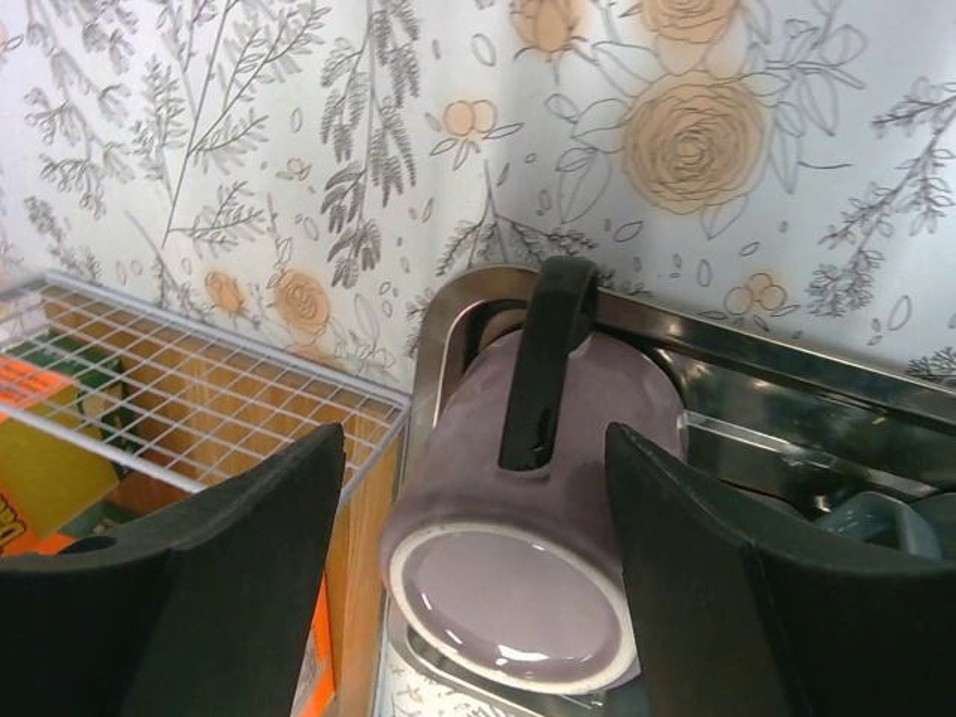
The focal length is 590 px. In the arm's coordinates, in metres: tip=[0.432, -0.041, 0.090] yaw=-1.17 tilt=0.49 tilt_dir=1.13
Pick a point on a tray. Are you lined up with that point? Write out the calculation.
Tray: at (801, 426)
Spot straight below the gripper: (491, 410)
Offset right in the picture ≈ 0.091 m
Offset up in the picture ≈ -0.026 m
Picture right, in the arm's axes = (cos(yaw), sin(yaw)) = (cos(-1.17), sin(-1.17)) = (0.390, -0.921)
Picture up, in the arm's axes = (-sin(yaw), cos(yaw)) = (0.921, 0.390)
Move = offset right × picture right + offset up × picture up = 0.091 × (0.390, -0.921) + (-0.026) × (0.921, 0.390) = (0.012, -0.094) m
New position = tip + move = (0.432, -0.041) + (0.012, -0.094) = (0.444, -0.135) m
Distance to move = √(0.012² + (-0.094)²) = 0.095 m
Lined up (within 0.02 m)? 0.095 ≥ 0.02, so no
